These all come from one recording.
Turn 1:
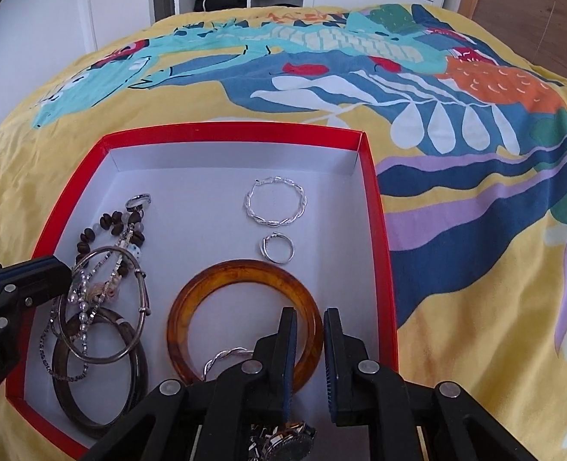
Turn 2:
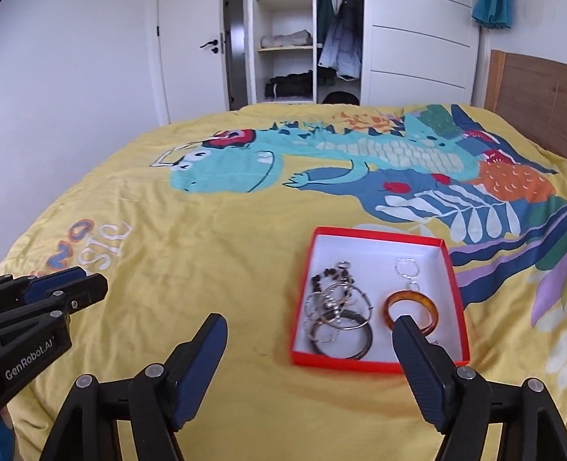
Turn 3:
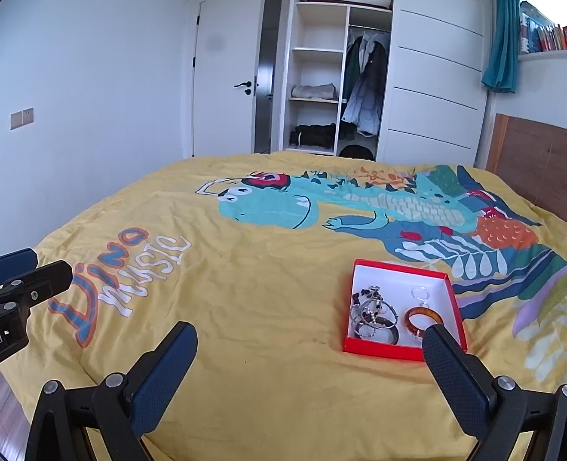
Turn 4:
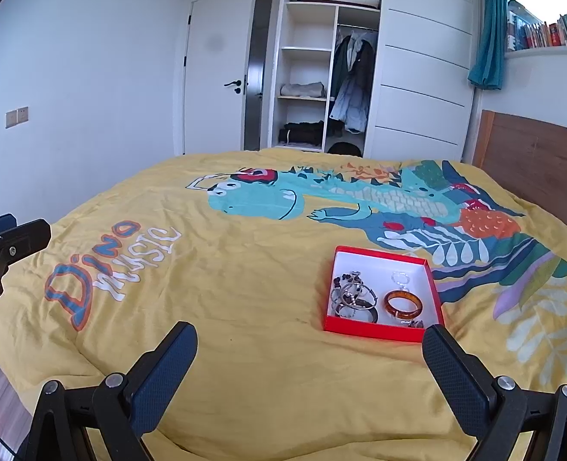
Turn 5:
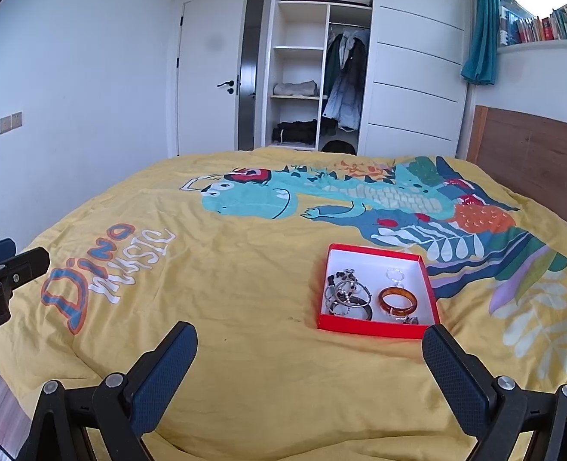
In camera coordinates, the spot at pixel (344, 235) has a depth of 65.6cm.
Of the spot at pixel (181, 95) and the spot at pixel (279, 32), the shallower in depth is the spot at pixel (279, 32).
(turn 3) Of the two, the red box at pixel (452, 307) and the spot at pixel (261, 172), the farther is the spot at pixel (261, 172).
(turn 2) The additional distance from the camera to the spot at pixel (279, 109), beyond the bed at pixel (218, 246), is 68.4cm.
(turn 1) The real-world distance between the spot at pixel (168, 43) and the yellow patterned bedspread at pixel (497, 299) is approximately 73.3cm.
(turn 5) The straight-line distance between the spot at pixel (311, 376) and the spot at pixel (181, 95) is 265.9cm.
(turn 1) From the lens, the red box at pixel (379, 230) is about 12.2cm away.
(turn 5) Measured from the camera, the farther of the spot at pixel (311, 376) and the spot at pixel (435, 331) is the spot at pixel (311, 376).
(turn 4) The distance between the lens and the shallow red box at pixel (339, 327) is 39.0cm.
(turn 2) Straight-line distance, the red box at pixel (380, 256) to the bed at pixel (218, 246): 26.7cm.
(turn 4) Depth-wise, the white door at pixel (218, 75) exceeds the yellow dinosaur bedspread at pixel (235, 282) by 145.6cm.
